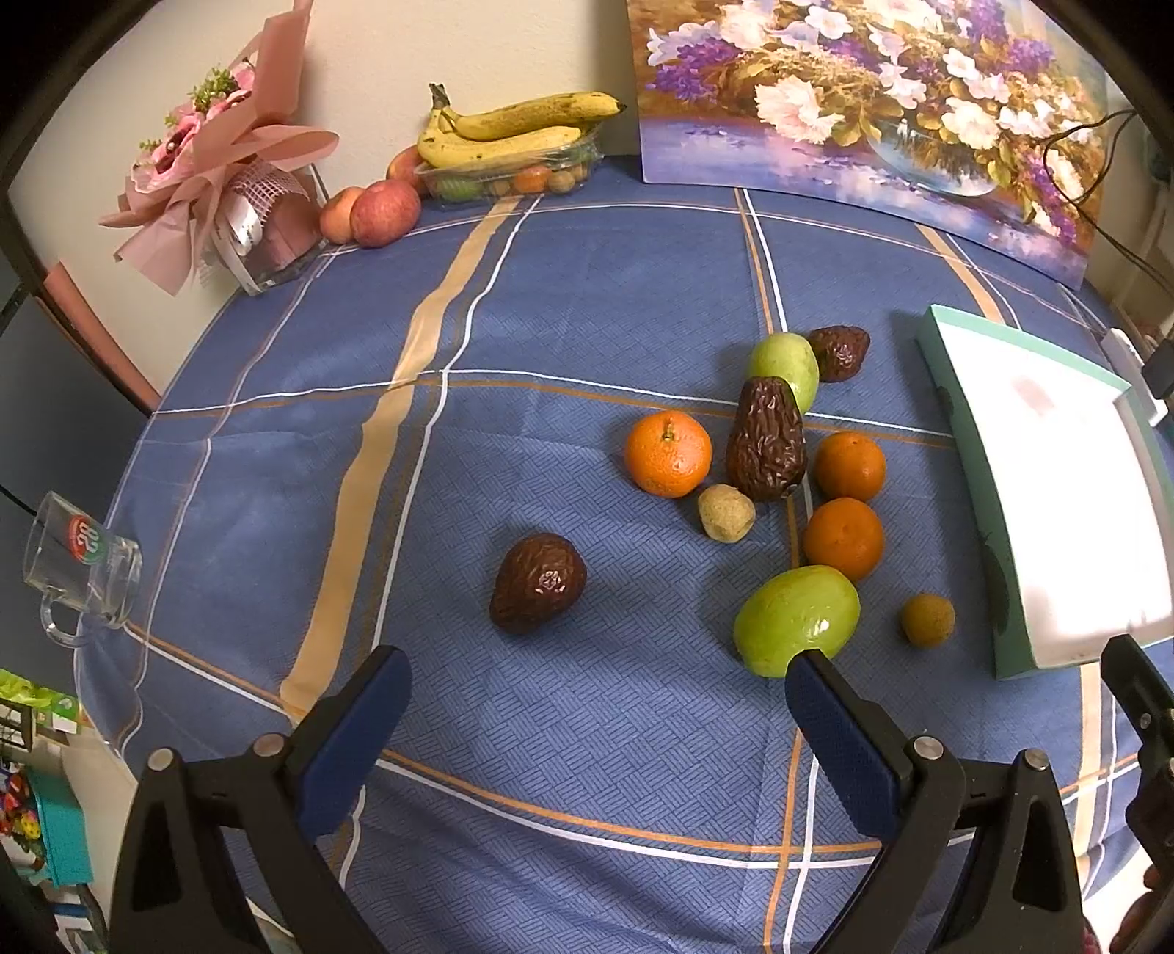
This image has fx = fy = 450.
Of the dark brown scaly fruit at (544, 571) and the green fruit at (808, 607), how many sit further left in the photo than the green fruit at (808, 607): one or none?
one

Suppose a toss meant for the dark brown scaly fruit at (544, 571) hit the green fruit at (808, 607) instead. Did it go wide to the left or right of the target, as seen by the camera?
right

